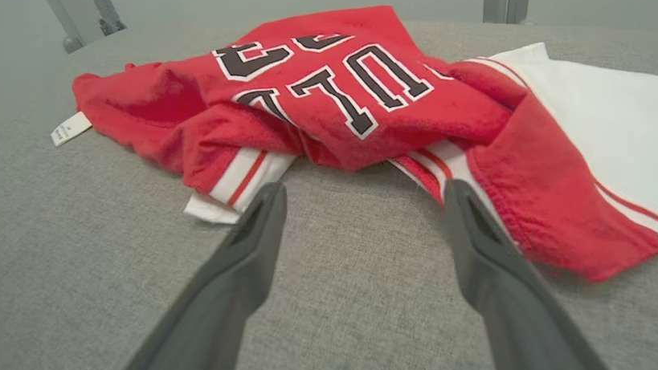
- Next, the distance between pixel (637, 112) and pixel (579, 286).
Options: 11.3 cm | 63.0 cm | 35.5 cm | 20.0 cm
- 11.3 cm
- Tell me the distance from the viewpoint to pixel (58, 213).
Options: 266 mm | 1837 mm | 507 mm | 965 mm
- 266 mm
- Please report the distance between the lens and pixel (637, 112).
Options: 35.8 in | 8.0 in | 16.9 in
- 8.0 in
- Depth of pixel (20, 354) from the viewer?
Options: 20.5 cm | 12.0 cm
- 20.5 cm
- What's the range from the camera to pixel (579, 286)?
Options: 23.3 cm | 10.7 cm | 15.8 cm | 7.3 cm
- 15.8 cm
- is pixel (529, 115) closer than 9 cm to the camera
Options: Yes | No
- No
